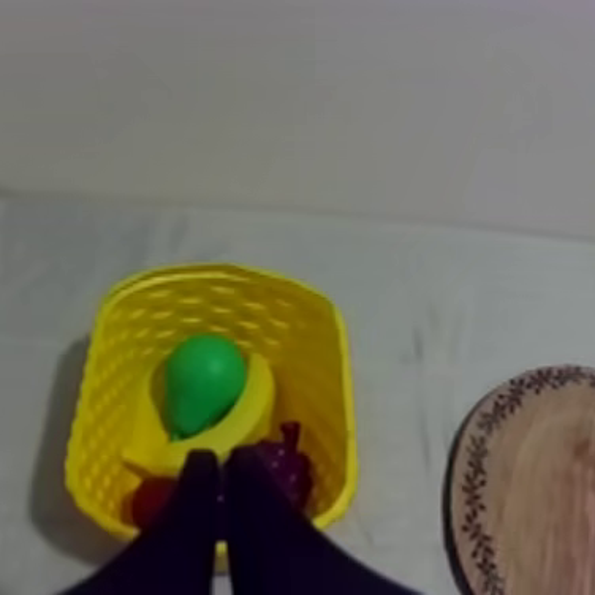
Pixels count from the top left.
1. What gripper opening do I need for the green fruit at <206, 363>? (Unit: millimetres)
~61 millimetres
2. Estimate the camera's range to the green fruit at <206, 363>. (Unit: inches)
~19.1 inches
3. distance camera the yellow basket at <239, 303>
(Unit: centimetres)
~50.5 centimetres
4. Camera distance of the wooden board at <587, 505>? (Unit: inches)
~17.4 inches
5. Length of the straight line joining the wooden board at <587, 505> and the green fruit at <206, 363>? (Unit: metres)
~0.362 metres
